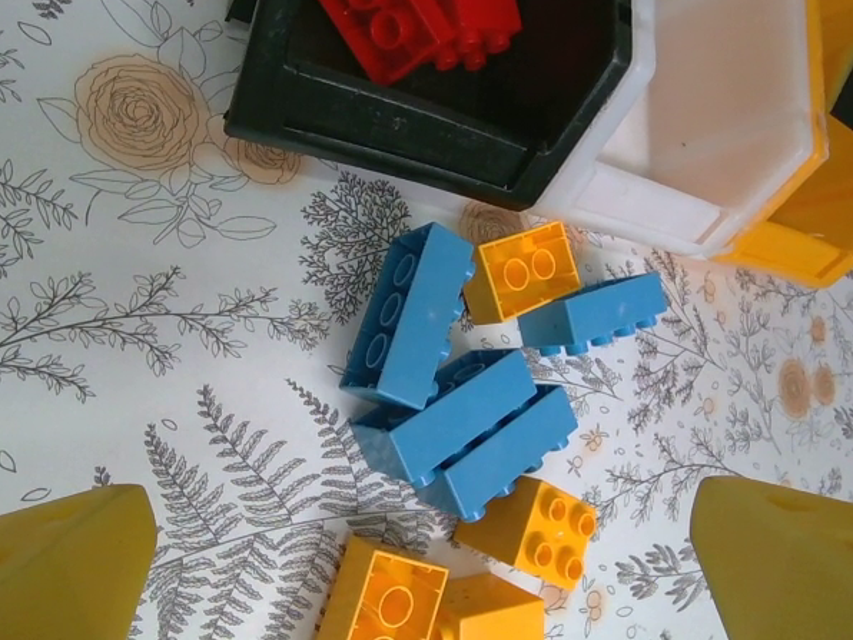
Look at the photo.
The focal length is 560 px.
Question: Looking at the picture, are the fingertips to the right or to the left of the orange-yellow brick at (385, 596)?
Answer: Right

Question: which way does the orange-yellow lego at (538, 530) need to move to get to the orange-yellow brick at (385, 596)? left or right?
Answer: Left

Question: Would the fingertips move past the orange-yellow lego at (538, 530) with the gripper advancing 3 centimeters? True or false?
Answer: False

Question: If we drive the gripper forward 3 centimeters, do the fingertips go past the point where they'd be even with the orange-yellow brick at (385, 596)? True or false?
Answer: False

